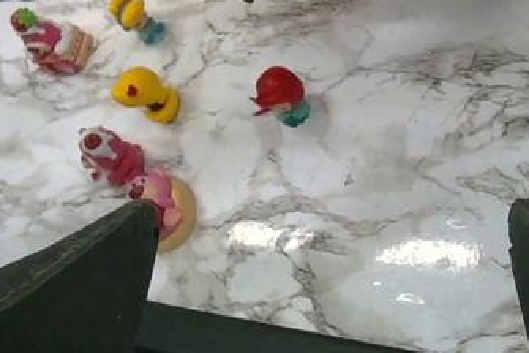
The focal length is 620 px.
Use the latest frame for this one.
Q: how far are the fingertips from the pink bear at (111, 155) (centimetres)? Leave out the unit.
38.9
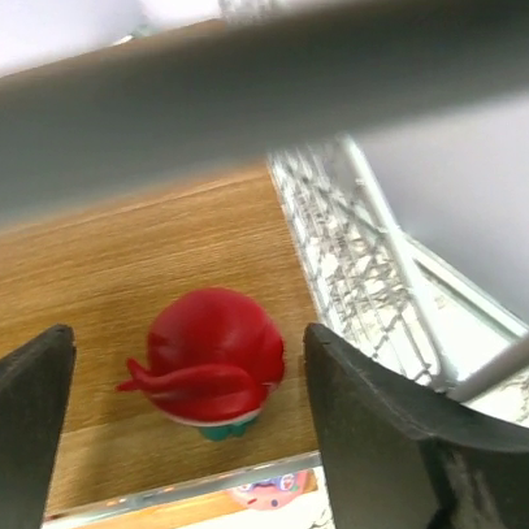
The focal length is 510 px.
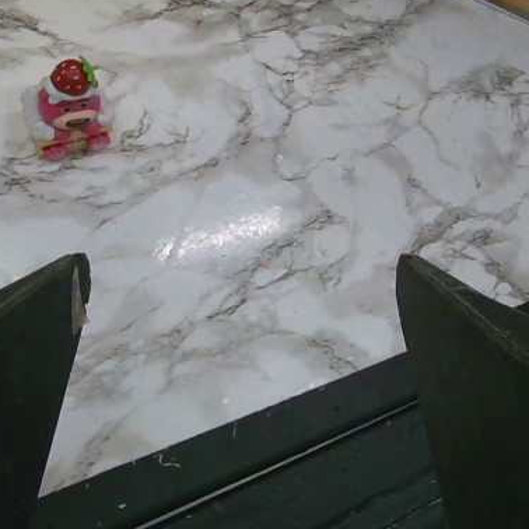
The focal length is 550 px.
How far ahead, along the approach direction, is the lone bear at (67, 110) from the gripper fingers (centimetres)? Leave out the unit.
16.6
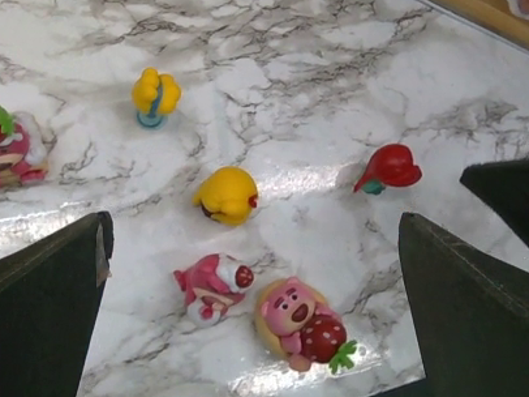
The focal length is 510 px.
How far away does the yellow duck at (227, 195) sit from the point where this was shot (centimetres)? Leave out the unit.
32.9
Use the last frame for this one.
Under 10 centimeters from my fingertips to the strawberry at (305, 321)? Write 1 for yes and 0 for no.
0
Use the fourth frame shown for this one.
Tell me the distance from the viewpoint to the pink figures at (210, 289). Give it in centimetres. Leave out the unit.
31.6
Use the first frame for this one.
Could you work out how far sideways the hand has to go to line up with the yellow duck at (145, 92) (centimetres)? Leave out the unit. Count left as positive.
+16.1
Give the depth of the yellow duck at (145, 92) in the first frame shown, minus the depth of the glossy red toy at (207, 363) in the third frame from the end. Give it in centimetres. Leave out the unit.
38.3
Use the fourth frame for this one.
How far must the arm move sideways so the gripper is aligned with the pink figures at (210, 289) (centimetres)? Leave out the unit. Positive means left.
+3.4
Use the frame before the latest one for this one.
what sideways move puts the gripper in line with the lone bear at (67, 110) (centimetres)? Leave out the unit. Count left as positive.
+10.9
